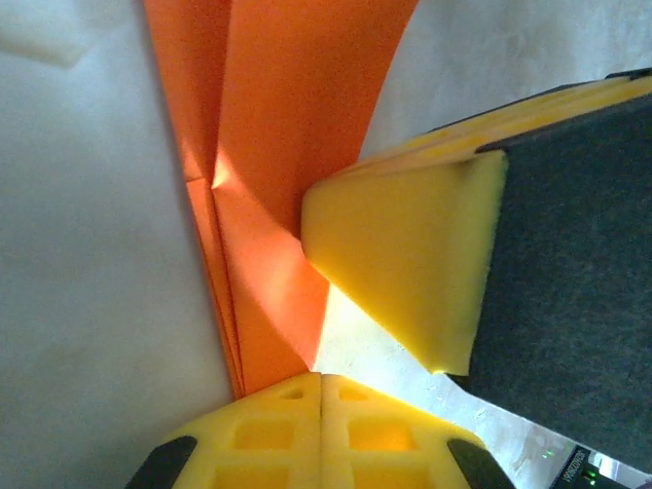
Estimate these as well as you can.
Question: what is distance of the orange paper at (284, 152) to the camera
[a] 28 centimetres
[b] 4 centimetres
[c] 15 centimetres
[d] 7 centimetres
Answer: [d]

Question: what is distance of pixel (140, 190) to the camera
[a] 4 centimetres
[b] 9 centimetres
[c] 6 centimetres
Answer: [c]

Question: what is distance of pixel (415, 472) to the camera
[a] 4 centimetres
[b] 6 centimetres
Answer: [b]

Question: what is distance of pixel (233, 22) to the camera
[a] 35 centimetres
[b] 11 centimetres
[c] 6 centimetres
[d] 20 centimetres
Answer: [c]

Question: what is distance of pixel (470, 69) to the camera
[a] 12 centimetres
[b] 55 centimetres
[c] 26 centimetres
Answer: [a]

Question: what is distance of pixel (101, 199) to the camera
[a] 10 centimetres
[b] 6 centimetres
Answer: [b]

